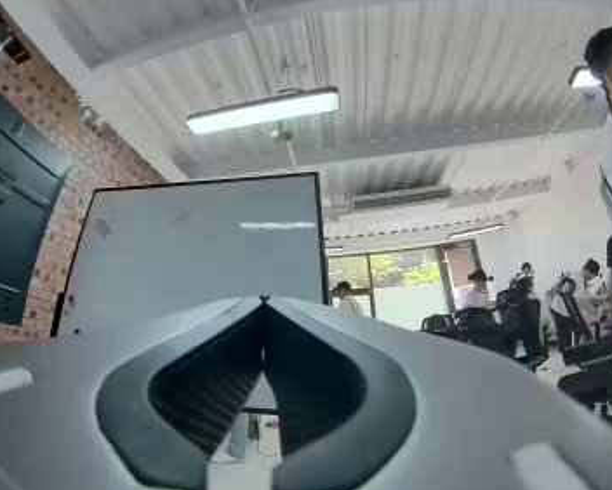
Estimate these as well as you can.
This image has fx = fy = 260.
> Please determine whether the spot at (51, 247) is closer to the camera than the spot at (470, 82). Yes or no?
yes
> Determine whether the spot at (447, 129) is located at a distance greater than 5 m from the camera. Yes or no?
no
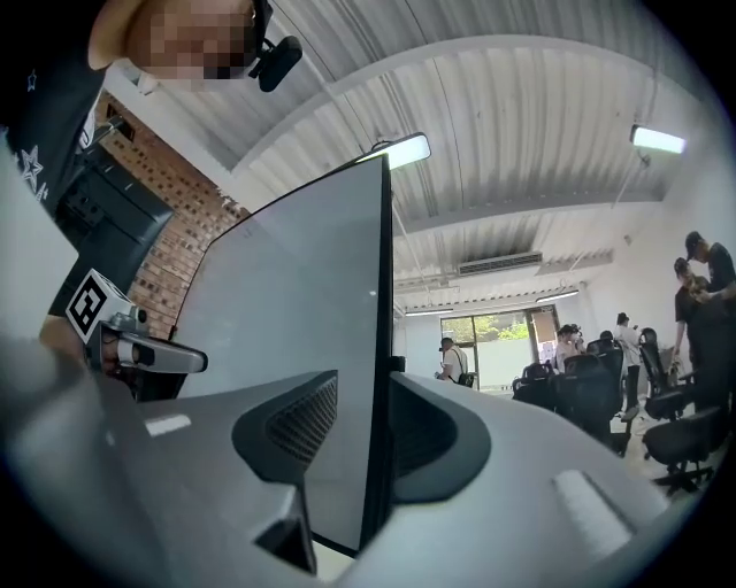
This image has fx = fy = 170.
> Please determine whether the spot at (419, 240) is closer to the camera than the spot at (267, 142). Yes or no?
no
> Determine whether the spot at (254, 184) is located at a distance greater than 3.5 m from the camera. Yes or no?
no
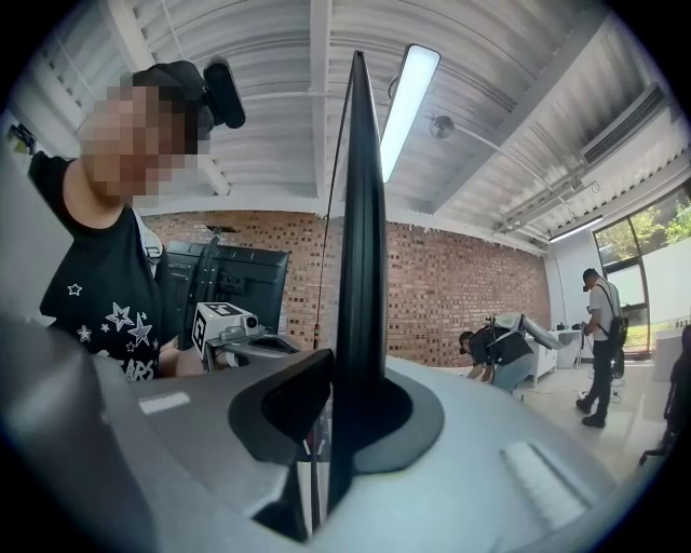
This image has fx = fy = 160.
> Please determine whether the spot at (435, 163) is closer to the camera than the spot at (245, 300). Yes or no?
no
> Determine whether the spot at (257, 203) is located at a distance greater than 2.6 m from the camera. Yes or no?
no
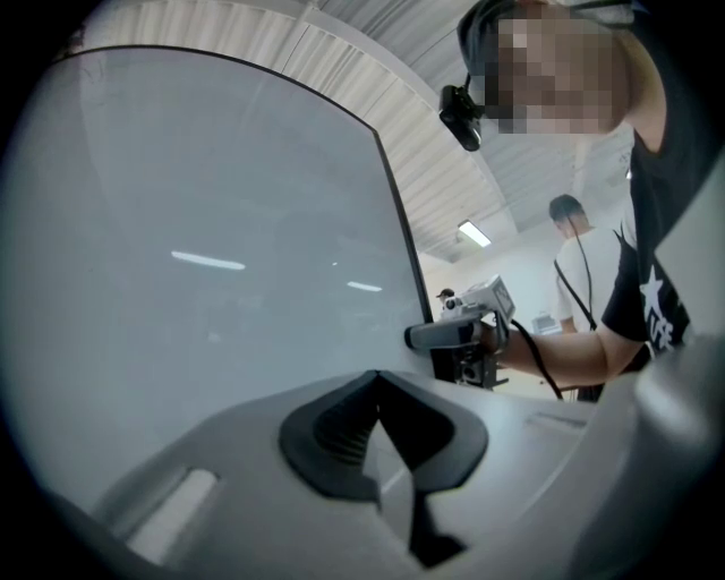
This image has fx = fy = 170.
> Please determine whether the spot at (502, 180) is closer to the camera than the spot at (517, 211). Yes or no?
yes
> Determine whether the spot at (431, 201) is located at a distance greater than 1 m from the camera. Yes or no?
yes
